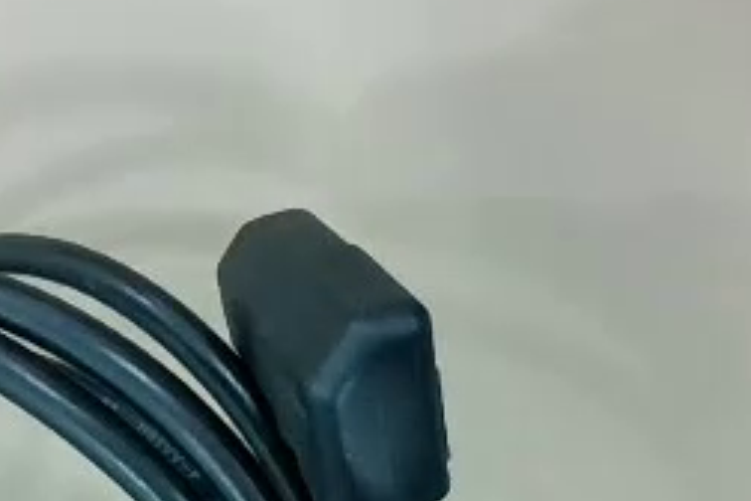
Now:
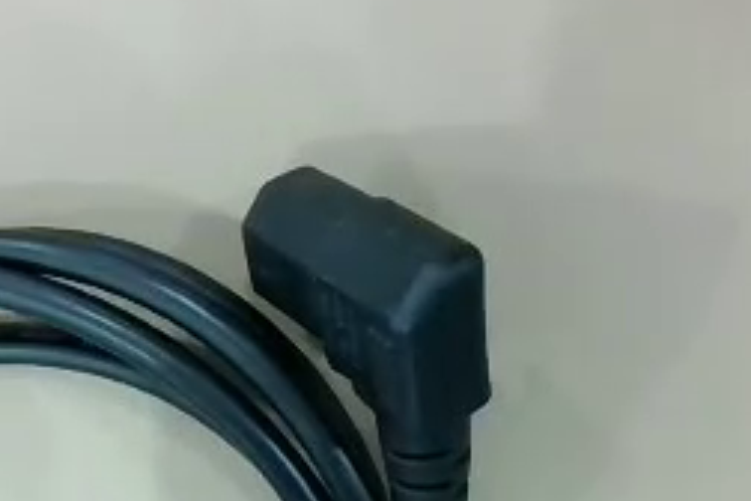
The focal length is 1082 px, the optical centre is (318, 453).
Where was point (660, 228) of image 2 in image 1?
[583, 237]
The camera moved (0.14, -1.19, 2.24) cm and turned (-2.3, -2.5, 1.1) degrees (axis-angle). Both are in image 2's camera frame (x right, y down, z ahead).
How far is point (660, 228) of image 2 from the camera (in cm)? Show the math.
In image 1: (583, 237)
Lens distortion: too large to triangulate
Depth by eye ≈ 16.5 cm
